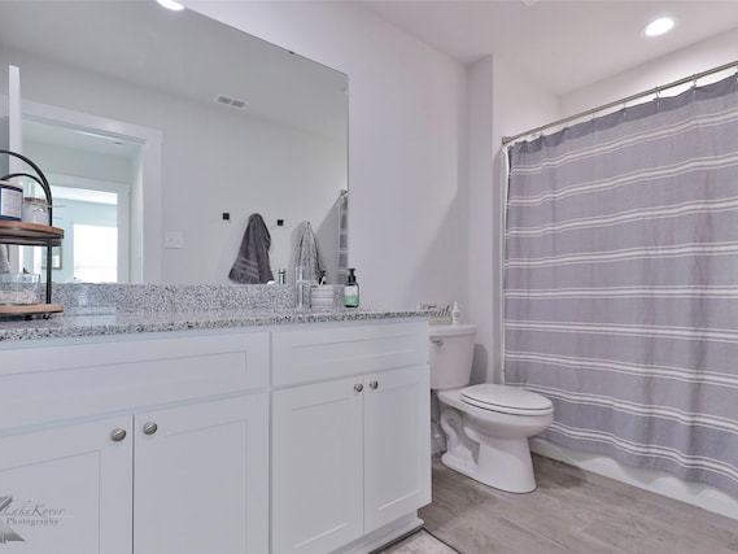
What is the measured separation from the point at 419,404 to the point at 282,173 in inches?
45.6

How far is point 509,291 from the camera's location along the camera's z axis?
2.43 metres

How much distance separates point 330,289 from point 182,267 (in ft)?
1.97

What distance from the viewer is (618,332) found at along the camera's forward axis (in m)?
1.99

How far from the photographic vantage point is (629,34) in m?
2.17

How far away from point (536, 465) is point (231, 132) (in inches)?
89.1

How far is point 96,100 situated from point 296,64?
0.82m

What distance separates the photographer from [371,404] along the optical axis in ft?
4.66

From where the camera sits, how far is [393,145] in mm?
2172

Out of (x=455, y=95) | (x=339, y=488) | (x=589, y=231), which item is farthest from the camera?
(x=455, y=95)

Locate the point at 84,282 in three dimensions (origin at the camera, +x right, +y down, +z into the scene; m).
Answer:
(-0.95, 0.02, 1.36)

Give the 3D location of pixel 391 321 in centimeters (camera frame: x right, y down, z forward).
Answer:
(8, 16, 149)

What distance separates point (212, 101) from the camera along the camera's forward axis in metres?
1.64

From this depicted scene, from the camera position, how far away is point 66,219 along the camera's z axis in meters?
1.35

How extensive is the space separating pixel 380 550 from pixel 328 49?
2142 mm

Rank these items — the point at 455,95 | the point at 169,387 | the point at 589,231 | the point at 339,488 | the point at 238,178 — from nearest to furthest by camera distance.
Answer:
the point at 169,387
the point at 339,488
the point at 238,178
the point at 589,231
the point at 455,95

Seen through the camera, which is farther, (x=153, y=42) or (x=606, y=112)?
(x=606, y=112)

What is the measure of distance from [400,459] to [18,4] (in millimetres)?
1963

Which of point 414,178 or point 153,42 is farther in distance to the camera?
point 414,178

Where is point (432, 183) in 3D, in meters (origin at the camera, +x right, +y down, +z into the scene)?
(0.38, -0.55, 2.37)

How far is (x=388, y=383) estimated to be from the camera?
147 centimetres

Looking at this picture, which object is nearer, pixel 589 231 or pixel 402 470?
pixel 402 470

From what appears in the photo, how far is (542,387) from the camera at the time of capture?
7.45 feet
